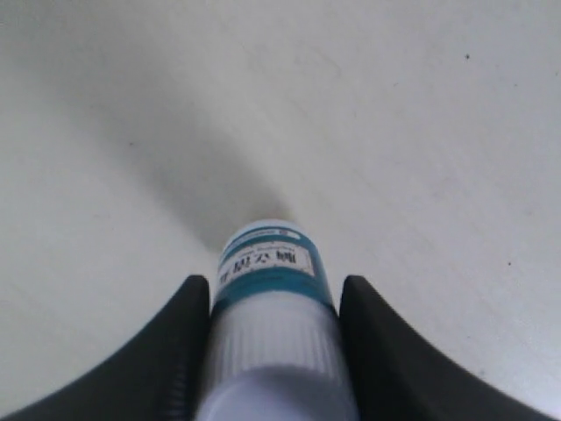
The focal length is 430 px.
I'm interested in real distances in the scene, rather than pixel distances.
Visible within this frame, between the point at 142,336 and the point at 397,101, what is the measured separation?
10.8cm

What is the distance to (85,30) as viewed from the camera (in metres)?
0.14

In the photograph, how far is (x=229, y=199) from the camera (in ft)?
0.52

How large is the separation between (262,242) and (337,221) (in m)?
0.05

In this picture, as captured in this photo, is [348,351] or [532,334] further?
[532,334]

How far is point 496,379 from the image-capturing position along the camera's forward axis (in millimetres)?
190

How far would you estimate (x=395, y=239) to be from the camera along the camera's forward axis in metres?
0.17

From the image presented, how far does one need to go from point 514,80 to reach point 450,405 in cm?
11.8

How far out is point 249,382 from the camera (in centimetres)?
8.0

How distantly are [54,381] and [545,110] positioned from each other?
0.728 ft

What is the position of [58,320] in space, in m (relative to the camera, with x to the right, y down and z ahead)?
(-0.091, 0.053, 0.179)

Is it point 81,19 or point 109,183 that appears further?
point 109,183

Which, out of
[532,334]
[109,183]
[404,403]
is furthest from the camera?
[532,334]

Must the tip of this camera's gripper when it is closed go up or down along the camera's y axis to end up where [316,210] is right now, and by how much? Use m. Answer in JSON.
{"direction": "up", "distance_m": 0.025}

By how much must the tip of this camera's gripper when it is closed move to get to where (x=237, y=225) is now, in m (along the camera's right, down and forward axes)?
(-0.015, -0.019, 0.043)

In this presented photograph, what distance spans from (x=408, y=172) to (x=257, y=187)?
0.179ft

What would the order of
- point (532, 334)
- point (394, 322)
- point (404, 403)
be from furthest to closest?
1. point (532, 334)
2. point (394, 322)
3. point (404, 403)

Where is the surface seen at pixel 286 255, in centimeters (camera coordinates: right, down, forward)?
(0.2, 1.6, 11.1)

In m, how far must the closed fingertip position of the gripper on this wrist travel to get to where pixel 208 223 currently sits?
0.05

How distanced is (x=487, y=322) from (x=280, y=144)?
11.4 cm

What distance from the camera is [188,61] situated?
0.14m

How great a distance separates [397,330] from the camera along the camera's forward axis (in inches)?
3.51

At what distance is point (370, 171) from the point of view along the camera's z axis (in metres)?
0.15

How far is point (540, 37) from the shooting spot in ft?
0.45

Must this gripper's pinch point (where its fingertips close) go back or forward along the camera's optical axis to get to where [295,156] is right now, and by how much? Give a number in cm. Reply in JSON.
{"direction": "forward", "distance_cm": 3.3}

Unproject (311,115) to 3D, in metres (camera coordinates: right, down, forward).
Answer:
(0.011, -0.026, 0.148)

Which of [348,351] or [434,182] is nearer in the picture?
[348,351]
